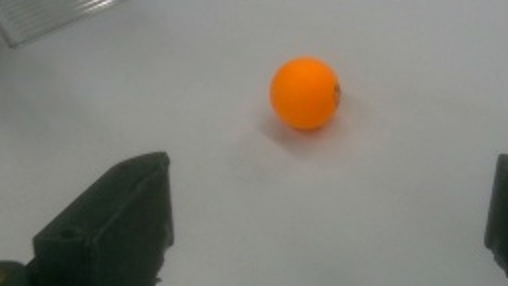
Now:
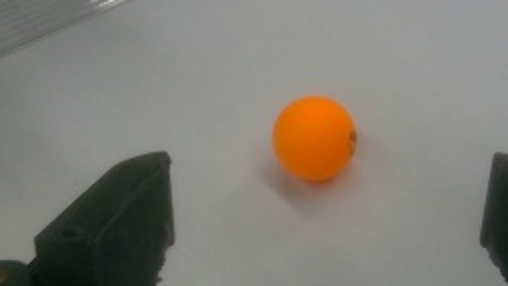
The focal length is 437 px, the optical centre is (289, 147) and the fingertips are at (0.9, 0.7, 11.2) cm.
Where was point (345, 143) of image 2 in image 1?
[330, 94]
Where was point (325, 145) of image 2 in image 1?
[314, 97]
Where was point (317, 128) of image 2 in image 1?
[307, 82]
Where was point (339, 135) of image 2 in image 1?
[325, 87]
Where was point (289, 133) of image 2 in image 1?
[283, 87]
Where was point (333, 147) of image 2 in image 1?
[320, 98]
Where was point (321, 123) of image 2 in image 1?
[310, 78]
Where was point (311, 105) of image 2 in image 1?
[302, 63]
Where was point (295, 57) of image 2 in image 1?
[287, 35]
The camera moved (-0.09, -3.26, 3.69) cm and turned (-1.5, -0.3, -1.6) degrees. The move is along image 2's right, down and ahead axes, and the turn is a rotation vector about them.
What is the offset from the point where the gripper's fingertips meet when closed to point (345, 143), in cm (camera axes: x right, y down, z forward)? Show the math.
Same point in image 1: (330, 94)
Lens distortion: small
Corrected for the turn = (330, 94) rotated by (1.5, 0.3, 1.6) degrees = (334, 84)
Shift in y = 84 - 143 = -59 px
Pixels from centre = 84 - 147 = -63 px
Depth = (focal length * move down - pixels from centre * move ahead) / shift = (437 * (-3.26) - (-63) * 3.69) / (-59) = (-1424.62 - (-232.47)) / (-59) = -1192.15 / (-59) = 20.2 cm
Right of the camera = (x - centre x) * depth / focal length = (345 - 289) * 20.2 / 437 = 2.6 cm
Down from the camera = (y - centre y) * depth / focal length = (143 - 147) * 20.2 / 437 = -0.2 cm
Offset = (right, down, depth) - fingertips = (2.6, -0.2, 20.2) - (0.9, 0.7, 11.2) = (1.7, -0.9, 9.0) cm
Would the fingertips close on that exact spot? no
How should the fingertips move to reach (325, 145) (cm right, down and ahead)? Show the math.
Same point in image 1: (314, 97)
Lens distortion: small
Corrected for the turn = (314, 97) rotated by (1.5, 0.3, 1.6) degrees = (318, 86)
Shift in y = 86 - 145 = -59 px
Pixels from centre = 86 - 147 = -61 px
Depth = (focal length * move down - pixels from centre * move ahead) / shift = (437 * (-3.26) - (-61) * 3.69) / (-59) = (-1424.62 - (-225.09)) / (-59) = -1199.53 / (-59) = 20.3 cm
Right of the camera = (x - centre x) * depth / focal length = (325 - 289) * 20.3 / 437 = 1.7 cm
Down from the camera = (y - centre y) * depth / focal length = (145 - 147) * 20.3 / 437 = -0.1 cm
Offset = (right, down, depth) - fingertips = (1.7, -0.1, 20.3) - (0.9, 0.7, 11.2) = (0.8, -0.8, 9.1) cm
Would the fingertips close on that exact spot? no
